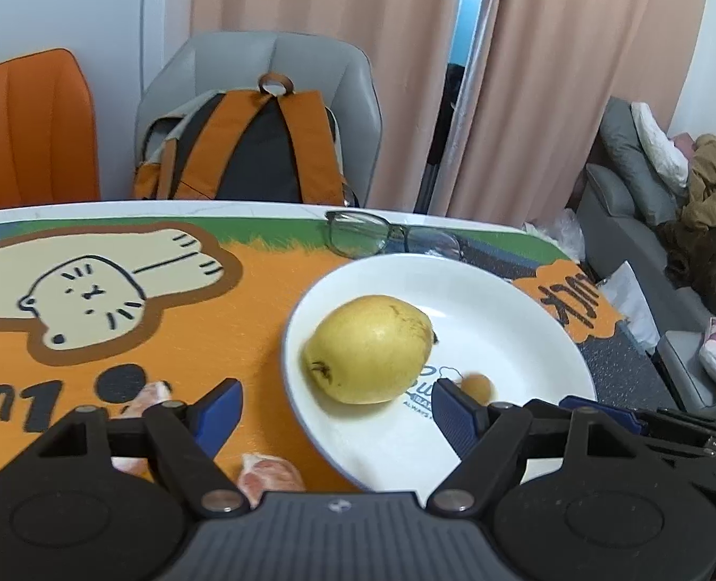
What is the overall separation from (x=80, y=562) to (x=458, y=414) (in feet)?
0.36

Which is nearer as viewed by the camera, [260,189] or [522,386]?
[522,386]

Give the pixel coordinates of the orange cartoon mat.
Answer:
(77, 309)

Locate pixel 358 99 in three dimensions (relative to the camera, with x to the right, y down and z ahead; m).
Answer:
(0.004, -0.339, 0.645)

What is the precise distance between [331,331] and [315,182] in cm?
43.6

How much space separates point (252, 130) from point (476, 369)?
0.52m

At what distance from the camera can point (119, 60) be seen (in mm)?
697

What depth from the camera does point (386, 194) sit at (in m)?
1.63

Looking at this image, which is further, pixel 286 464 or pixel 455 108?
pixel 455 108

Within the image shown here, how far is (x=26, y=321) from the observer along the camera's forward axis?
22.7 cm

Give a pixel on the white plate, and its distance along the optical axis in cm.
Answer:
(502, 304), 29.4 cm

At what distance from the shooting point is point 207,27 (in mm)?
1058

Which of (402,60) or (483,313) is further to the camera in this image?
(402,60)

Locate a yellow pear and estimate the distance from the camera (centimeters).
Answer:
[369, 349], 19.6 centimeters

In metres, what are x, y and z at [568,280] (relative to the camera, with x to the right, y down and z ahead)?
(0.238, -0.011, 0.401)

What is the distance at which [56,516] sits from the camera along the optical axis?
43 mm

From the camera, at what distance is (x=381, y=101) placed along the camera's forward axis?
1353 mm

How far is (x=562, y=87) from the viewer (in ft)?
4.55

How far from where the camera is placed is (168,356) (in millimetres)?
239

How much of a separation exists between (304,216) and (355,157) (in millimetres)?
305

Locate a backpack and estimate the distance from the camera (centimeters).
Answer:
(247,150), 58.4 centimeters
